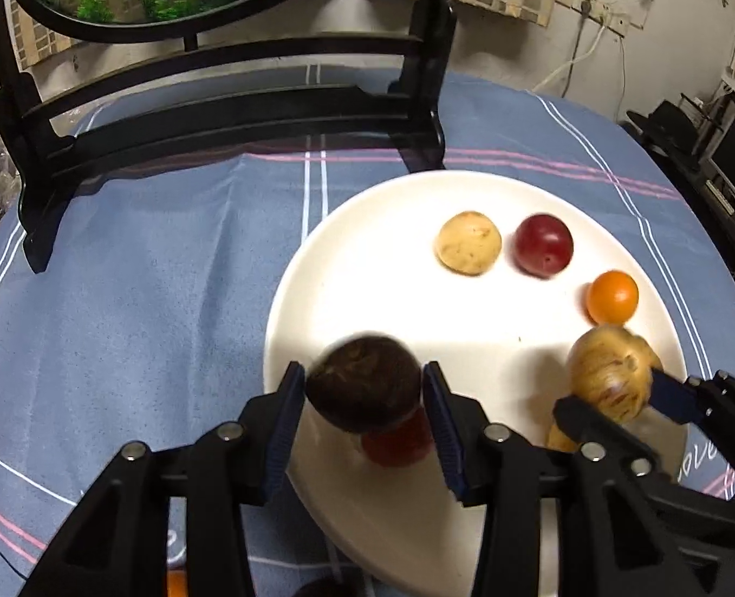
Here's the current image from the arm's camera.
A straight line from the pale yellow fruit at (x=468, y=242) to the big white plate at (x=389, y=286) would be 5.0 centimetres long.
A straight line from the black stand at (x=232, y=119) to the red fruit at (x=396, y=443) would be 23.9 centimetres long.
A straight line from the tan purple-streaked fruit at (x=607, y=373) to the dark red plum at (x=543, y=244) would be 9.3 centimetres long.
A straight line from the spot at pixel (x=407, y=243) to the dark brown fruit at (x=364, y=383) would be 11.3 centimetres long.
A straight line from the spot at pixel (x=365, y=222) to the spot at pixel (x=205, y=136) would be 15.0 centimetres long.
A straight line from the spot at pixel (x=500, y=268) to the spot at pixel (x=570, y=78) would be 99.6 centimetres long.
